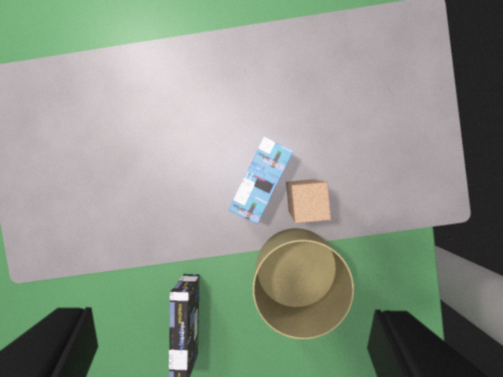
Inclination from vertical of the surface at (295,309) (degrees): 4 deg
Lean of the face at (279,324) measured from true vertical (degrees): 0 deg
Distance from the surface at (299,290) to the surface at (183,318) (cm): 14 cm
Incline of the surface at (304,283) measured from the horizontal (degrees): 0 deg
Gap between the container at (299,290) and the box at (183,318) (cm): 7 cm
